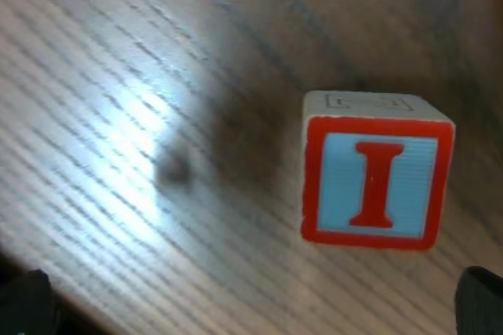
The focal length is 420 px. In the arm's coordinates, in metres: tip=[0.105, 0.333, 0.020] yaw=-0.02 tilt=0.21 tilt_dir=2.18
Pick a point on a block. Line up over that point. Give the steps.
Block: at (377, 136)
Where the gripper would land: (261, 235)
Gap right in the picture ≈ 0.026 m
Gap up in the picture ≈ 0.040 m
Picture right, in the arm's axes = (cos(yaw), sin(yaw)) = (cos(-0.02), sin(-0.02)) = (1.000, -0.020)
Picture up, in the arm's axes = (-sin(yaw), cos(yaw)) = (0.020, 1.000)
Move = gap right × picture right + gap up × picture up = 0.026 × (1.000, -0.020) + 0.040 × (0.020, 1.000) = (0.027, 0.039) m
Target = tip + move = (0.105, 0.333) + (0.027, 0.039) = (0.132, 0.372) m
Length of the move = √(0.027² + 0.039²) = 0.047 m
Already lined up (within 0.02 m)? 0.047 ≥ 0.02, so no
